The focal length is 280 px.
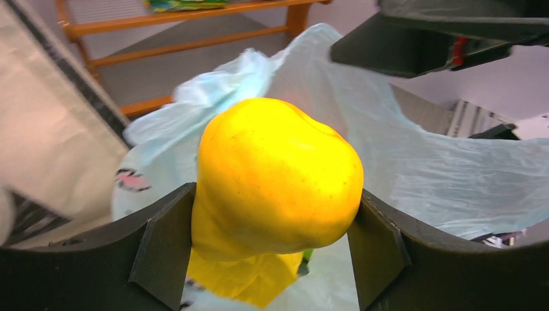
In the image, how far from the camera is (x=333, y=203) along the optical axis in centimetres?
10.0

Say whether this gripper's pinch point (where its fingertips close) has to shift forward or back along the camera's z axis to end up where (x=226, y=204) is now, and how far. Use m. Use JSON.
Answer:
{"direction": "back", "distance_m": 0.048}

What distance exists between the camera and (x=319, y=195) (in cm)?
9.8

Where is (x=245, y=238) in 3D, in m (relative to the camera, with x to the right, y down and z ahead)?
(-0.011, 0.032, 0.109)

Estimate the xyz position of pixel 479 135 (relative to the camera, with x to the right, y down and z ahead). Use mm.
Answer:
(291, -30, 394)

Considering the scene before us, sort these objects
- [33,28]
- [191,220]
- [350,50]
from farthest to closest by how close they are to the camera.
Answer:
[33,28], [350,50], [191,220]

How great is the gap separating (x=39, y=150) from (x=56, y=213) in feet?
0.24

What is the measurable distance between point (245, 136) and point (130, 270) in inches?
2.14

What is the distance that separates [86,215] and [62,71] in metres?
0.18

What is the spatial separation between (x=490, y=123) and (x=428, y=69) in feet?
1.79

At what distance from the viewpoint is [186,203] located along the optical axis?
0.13 m

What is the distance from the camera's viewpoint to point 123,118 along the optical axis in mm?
451

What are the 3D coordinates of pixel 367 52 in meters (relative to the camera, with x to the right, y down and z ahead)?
(0.075, -0.084, 0.225)

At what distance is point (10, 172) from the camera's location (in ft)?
0.75

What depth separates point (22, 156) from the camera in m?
0.23

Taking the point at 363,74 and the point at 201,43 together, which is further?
the point at 201,43

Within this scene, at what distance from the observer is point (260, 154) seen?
9.8cm

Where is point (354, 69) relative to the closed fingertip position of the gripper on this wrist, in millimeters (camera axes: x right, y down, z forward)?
(76, -97, 103)

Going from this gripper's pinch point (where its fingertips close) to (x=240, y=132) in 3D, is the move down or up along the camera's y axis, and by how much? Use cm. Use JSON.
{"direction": "up", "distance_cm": 2.7}

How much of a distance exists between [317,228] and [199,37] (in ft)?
2.29

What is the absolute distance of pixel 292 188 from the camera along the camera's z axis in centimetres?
9.6

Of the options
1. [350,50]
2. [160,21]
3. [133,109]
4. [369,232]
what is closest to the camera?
[369,232]

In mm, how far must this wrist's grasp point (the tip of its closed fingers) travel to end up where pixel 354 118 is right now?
156

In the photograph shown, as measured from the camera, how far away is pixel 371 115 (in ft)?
0.85

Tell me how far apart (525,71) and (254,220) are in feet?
2.35

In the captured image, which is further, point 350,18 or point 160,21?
point 350,18

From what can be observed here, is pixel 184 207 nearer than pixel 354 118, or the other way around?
pixel 184 207
